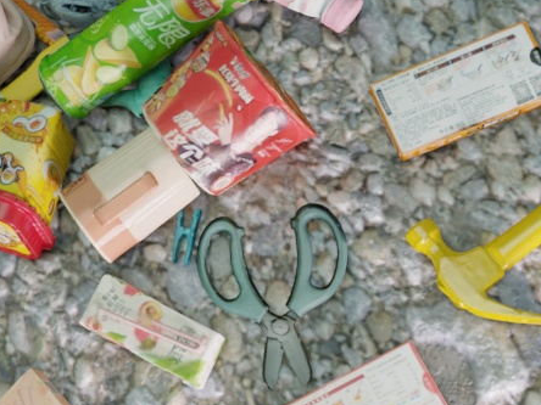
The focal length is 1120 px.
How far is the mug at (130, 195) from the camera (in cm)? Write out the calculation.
Edges: (81, 231), (176, 158)
Physical size ~ 10.9 cm
Size in pixels = sqrt((176 - 81)**2 + (231 - 158)**2) = 120 px
Distance = focal length * physical size / size in pixels = 1120 * 10.9 / 120 = 101.7 cm
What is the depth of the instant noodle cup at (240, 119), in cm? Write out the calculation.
Edges: (214, 24), (305, 141)
Physical size ~ 13.4 cm
Size in pixels = sqrt((305 - 214)**2 + (141 - 24)**2) = 148 px
Distance = focal length * physical size / size in pixels = 1120 * 13.4 / 148 = 101.4 cm
